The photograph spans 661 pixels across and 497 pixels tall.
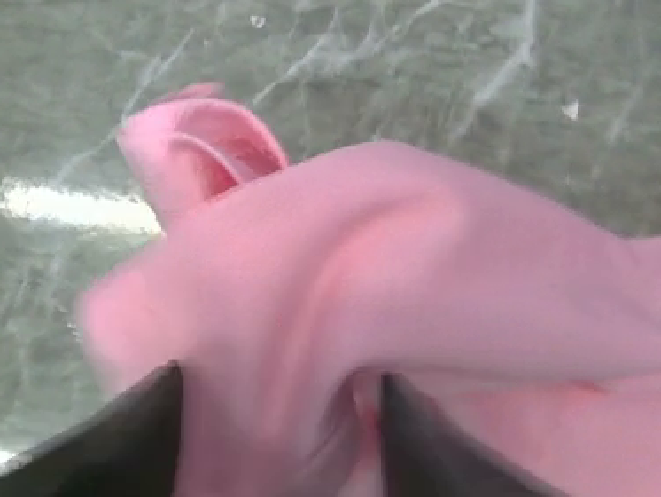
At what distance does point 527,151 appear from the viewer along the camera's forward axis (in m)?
0.385

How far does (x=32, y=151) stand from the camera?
34.9 centimetres

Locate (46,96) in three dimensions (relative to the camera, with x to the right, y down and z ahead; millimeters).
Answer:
(-144, -76, 352)

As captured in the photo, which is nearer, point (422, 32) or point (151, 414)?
point (151, 414)

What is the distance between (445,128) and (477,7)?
0.224 ft

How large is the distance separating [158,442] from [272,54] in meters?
0.284

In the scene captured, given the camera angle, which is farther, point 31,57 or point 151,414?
point 31,57

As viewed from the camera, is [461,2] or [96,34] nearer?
[96,34]

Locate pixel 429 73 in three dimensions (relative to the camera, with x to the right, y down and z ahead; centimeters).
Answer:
(5.3, -9.3, 38.1)

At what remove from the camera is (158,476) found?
11.9 centimetres

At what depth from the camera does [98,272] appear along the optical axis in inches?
13.75

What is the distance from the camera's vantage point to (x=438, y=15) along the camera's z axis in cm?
38.4

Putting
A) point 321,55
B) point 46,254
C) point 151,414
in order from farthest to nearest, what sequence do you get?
point 321,55
point 46,254
point 151,414

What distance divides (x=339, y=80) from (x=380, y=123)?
3.1cm

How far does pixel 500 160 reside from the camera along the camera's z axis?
0.382 m

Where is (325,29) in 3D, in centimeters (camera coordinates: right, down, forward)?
(-0.3, -11.5, 37.4)

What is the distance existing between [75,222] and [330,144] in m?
0.137

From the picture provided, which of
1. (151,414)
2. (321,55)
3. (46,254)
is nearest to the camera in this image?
(151,414)

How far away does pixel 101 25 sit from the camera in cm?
35.8

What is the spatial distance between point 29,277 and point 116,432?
27.0 cm

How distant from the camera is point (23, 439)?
0.338 m

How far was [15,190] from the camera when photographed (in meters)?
0.346

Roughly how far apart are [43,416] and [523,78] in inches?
12.19
